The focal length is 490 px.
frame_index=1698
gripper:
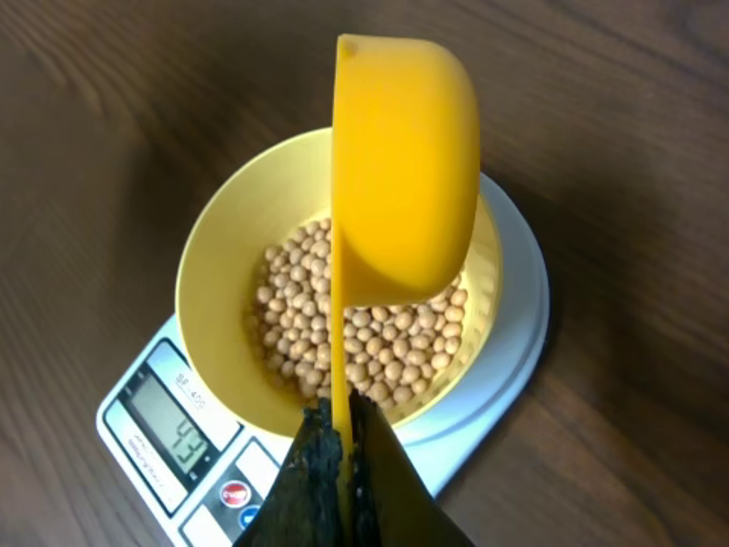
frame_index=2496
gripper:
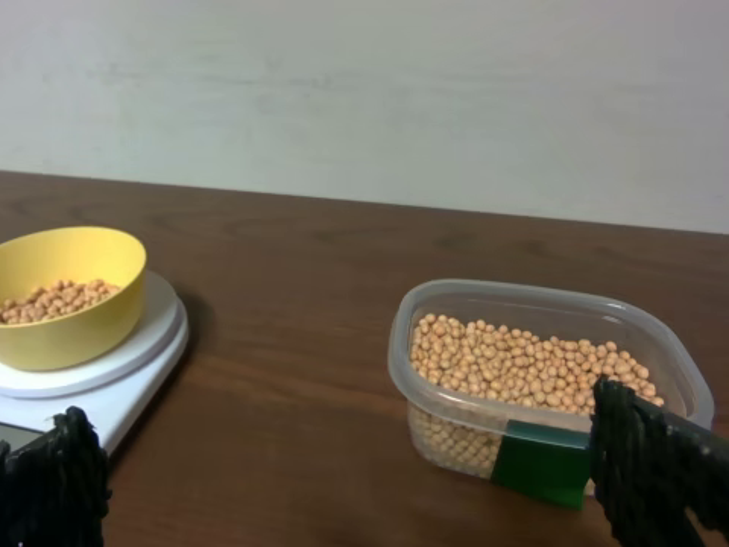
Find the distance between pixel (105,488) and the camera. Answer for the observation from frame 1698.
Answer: The depth of pixel (105,488) is 24.8 centimetres.
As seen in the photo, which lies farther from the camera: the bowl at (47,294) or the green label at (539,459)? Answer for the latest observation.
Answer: Out of the bowl at (47,294) and the green label at (539,459), the one further from the camera is the bowl.
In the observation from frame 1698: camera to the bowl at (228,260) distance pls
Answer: Along the camera's viewing axis, the bowl at (228,260) is 20.4 centimetres out.
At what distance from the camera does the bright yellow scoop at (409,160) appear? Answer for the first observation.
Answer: The range from the camera to the bright yellow scoop at (409,160) is 10.7 centimetres.
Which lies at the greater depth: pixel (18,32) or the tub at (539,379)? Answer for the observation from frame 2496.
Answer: Comparing the tub at (539,379) and pixel (18,32), the more distant object is pixel (18,32).
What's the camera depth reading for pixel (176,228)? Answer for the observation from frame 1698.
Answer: The distance from the camera to pixel (176,228) is 30.4 centimetres.
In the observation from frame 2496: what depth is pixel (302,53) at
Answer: Pixel (302,53) is at a depth of 55.0 centimetres.
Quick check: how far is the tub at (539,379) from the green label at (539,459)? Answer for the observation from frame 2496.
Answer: The real-world distance between the tub at (539,379) and the green label at (539,459) is approximately 5.1 centimetres.
